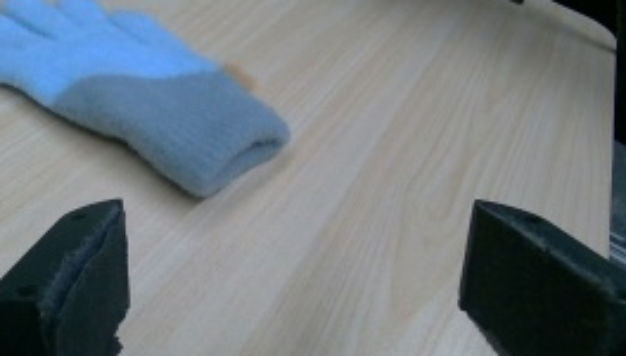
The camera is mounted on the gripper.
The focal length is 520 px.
measured depth of the surface at (228, 354) (centimeters): 14
the surface at (416, 193) z-depth (centimeters): 22
farther from viewpoint the surface at (262, 174) vs the surface at (202, 316): surface at (262, 174)
distance camera to the surface at (451, 257) (centimeters): 20
lens-to-surface at (190, 219) distance (centimeters): 17
direct distance the surface at (202, 316)–the surface at (29, 186) (centimeters): 7
depth of the surface at (29, 186) (centimeters): 16
estimated 3D distance, the surface at (451, 257) to the surface at (416, 193) (centimeters): 3
